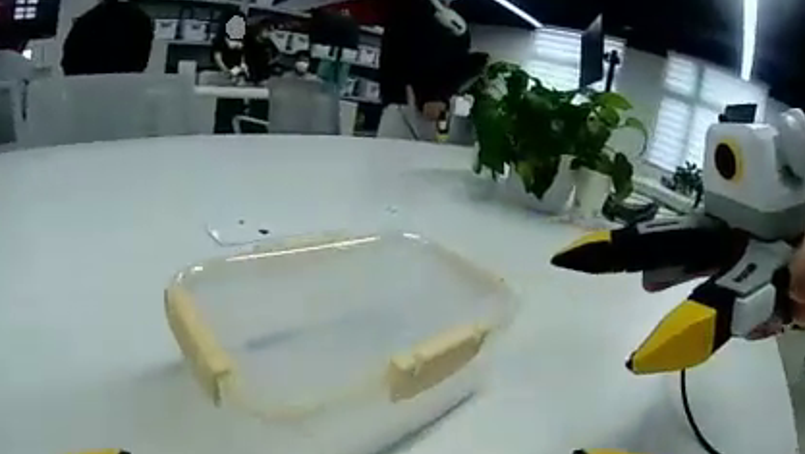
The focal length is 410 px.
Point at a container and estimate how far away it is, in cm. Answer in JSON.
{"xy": [331, 344], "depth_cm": 27.4}
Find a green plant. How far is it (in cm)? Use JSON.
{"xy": [531, 126], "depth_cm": 66.5}
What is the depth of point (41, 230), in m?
0.34
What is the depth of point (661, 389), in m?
0.28
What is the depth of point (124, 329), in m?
0.24
